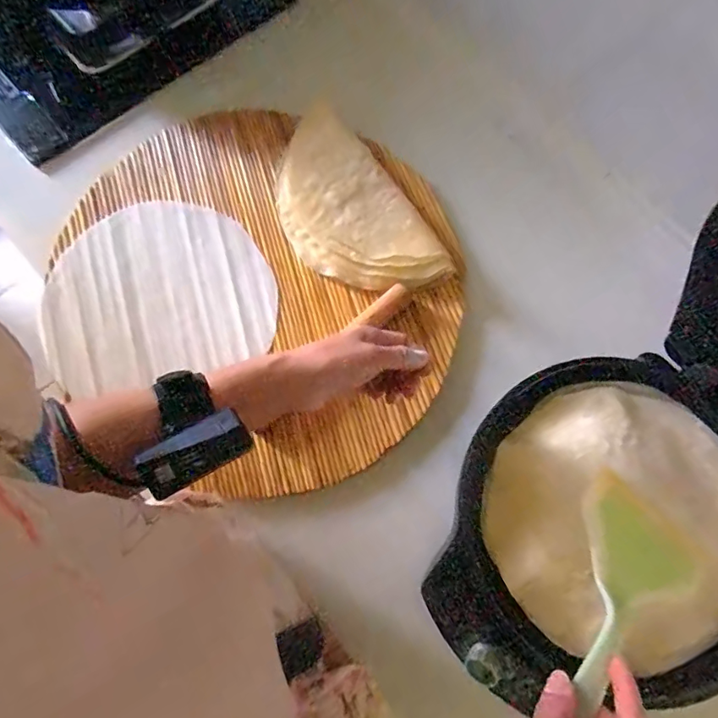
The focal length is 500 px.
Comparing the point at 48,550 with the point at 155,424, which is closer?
the point at 48,550

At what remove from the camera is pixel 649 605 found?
390mm

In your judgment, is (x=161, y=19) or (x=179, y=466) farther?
(x=161, y=19)

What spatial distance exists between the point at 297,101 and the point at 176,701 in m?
0.805

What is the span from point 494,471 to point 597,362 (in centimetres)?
14.9

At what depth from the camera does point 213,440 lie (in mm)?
328

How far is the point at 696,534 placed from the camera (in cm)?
43.7

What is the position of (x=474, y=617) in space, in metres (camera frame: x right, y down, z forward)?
(0.102, 0.227, 0.439)

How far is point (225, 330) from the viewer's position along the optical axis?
544mm

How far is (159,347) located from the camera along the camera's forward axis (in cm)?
53.2

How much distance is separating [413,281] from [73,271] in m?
0.367

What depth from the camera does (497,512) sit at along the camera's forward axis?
45.0 centimetres

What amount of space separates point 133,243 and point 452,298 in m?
0.358

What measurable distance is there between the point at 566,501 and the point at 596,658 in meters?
0.124

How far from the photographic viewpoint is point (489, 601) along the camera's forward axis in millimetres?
440

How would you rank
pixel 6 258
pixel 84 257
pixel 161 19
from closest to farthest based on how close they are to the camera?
pixel 84 257, pixel 161 19, pixel 6 258

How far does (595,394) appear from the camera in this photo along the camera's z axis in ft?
1.577

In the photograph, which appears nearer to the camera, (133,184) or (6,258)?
(133,184)

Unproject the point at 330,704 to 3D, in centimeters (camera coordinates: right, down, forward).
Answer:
(-2.2, 26.2, 38.1)

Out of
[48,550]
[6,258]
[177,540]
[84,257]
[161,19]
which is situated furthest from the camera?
[6,258]

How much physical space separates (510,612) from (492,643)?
2.9cm

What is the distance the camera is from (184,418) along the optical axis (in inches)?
13.28

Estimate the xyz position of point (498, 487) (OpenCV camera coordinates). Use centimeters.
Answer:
(12.7, 11.7, 45.6)
